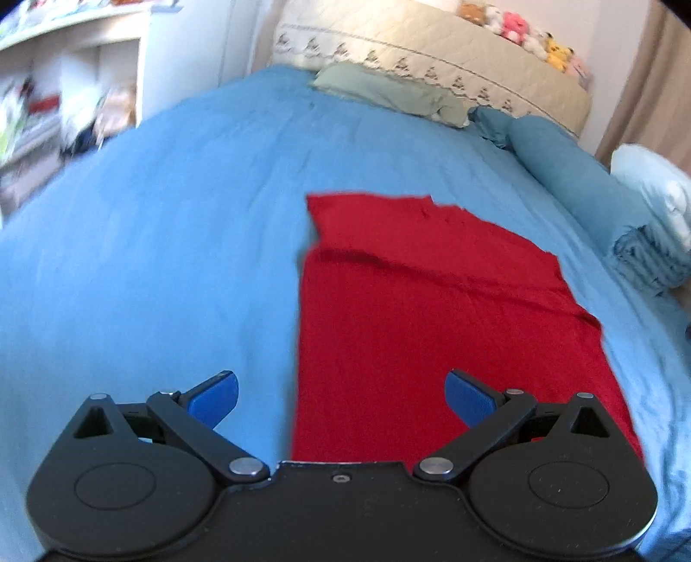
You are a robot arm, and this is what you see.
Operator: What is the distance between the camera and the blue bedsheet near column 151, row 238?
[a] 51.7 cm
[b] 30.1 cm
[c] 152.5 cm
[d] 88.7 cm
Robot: b
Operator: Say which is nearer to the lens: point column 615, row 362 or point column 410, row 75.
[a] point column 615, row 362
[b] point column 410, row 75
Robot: a
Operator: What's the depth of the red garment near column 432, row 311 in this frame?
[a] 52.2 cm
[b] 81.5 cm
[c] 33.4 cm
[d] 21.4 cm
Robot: c
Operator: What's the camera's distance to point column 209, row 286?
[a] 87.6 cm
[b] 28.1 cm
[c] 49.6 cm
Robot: b
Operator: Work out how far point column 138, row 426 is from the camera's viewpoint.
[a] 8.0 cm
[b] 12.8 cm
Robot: a
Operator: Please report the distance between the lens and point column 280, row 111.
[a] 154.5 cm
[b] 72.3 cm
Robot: b
